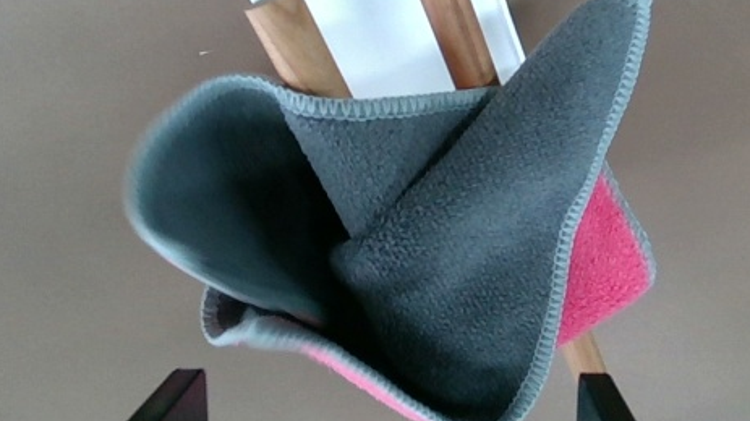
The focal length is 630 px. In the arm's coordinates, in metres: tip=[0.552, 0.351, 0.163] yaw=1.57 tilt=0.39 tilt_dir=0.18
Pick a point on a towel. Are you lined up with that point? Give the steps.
Towel: pixel (400, 242)
Spot straight below the gripper: (394, 317)
Error right in the picture ≈ 0.003 m
Error up in the picture ≈ 0.026 m
Picture right, in the arm's axes = (cos(yaw), sin(yaw)) = (cos(1.57), sin(1.57)) = (0.001, 1.000)
Picture up, in the arm's axes = (-sin(yaw), cos(yaw)) = (-1.000, 0.001)
Move = error right × picture right + error up × picture up = 0.003 × (0.001, 1.000) + 0.026 × (-1.000, 0.001) = (-0.026, 0.003) m
Target = tip + move = (0.552, 0.351) + (-0.026, 0.003) = (0.526, 0.354) m
Distance to move = √((-0.026)² + 0.003²) = 0.026 m
Lined up (within 0.02 m)? 0.026 ≥ 0.02, so no
